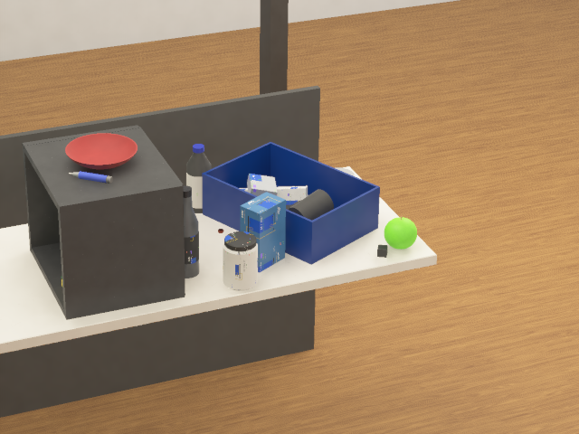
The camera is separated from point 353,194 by 422 cm.
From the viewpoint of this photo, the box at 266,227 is 397 cm away.
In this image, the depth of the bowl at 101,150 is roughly 390 cm.
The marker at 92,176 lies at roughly 376 cm from the camera.
